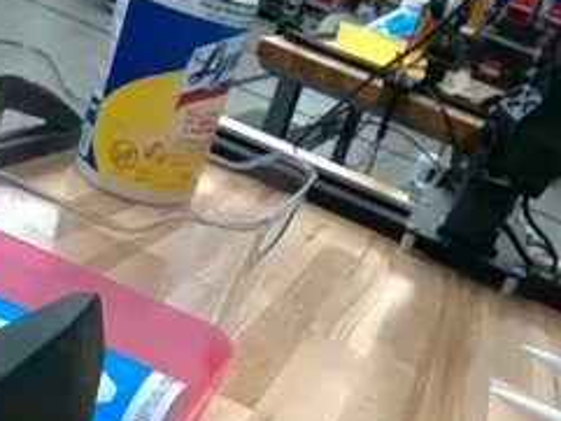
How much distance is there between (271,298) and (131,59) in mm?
227

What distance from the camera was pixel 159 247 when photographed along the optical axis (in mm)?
590

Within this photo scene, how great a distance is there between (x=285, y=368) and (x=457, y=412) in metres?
0.12

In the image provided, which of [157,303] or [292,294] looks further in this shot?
[292,294]

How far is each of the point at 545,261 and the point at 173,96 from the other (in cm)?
45.5

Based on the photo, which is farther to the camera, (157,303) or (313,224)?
(313,224)

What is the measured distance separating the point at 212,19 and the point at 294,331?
25.8 cm

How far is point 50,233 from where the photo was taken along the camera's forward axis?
0.55 metres

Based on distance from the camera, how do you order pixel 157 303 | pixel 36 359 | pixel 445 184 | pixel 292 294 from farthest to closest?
1. pixel 445 184
2. pixel 292 294
3. pixel 157 303
4. pixel 36 359

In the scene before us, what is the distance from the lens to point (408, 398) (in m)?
0.50

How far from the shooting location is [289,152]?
0.94 m

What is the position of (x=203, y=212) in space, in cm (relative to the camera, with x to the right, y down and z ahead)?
(-6.9, 0.2, 69.3)

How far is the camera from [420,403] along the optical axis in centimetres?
50.2

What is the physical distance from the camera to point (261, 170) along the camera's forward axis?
0.85m

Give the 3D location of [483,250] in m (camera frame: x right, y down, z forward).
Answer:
(0.212, 0.041, 0.780)

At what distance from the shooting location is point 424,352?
575mm

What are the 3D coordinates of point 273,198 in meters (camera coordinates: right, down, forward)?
(-0.007, -0.012, 0.790)

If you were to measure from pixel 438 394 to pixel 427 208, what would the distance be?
1.157 ft

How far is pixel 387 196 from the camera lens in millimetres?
877

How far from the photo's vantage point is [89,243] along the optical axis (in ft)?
1.83

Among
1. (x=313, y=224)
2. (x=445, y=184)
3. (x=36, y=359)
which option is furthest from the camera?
(x=445, y=184)

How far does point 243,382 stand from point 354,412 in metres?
0.07

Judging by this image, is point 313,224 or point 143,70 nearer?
point 143,70
